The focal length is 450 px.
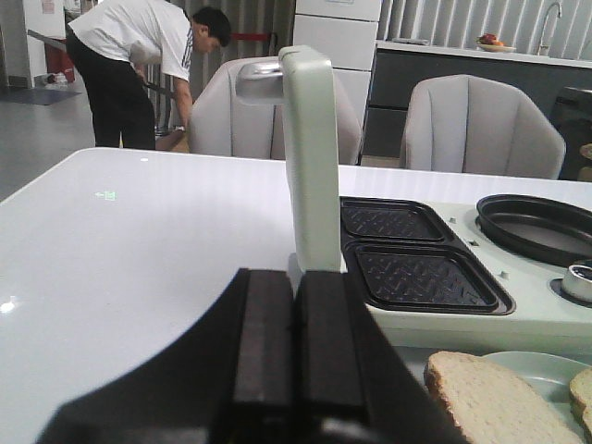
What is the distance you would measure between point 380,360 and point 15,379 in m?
0.35

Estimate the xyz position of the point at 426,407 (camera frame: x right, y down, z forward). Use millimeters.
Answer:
(20, 31, 70)

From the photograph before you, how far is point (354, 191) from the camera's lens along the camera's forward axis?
784 mm

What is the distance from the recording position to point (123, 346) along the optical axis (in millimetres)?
380

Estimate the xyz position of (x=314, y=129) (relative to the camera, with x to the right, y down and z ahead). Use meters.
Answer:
(0.011, -0.047, 0.299)

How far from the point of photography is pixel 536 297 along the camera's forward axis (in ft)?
1.31

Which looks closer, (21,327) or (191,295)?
(21,327)

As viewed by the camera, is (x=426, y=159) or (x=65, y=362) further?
(x=426, y=159)

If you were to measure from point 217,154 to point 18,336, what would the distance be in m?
0.95

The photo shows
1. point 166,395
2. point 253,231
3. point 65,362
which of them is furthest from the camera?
point 253,231

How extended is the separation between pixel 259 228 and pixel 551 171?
3.453 ft

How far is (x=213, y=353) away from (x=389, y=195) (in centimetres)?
72.3

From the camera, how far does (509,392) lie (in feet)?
1.09

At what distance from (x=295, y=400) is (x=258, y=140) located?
1310 millimetres

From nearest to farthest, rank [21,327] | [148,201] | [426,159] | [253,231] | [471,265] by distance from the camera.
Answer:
[21,327], [471,265], [253,231], [148,201], [426,159]

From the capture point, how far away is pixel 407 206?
22.65 inches

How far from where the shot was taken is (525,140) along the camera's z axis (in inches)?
52.96

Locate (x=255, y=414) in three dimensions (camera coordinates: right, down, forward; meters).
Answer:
(-0.006, 0.033, 0.070)

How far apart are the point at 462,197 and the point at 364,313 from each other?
765mm

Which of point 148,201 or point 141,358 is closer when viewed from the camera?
point 141,358

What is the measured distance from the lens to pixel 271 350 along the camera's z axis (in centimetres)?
8.2

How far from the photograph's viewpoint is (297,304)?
0.10m

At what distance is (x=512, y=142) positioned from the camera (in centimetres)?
136.7
